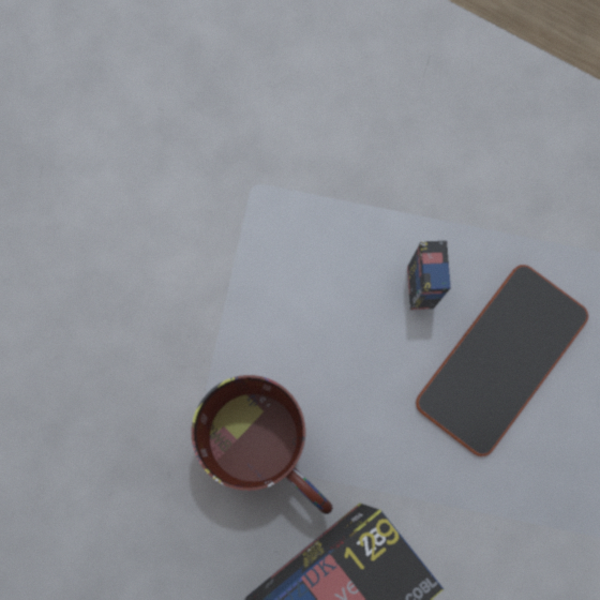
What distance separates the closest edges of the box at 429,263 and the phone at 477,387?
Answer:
3 centimeters.
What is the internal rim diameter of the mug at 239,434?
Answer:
8 centimeters.
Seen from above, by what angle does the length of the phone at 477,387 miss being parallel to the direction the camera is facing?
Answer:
35°.
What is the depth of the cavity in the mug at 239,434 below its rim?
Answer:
9 centimeters.
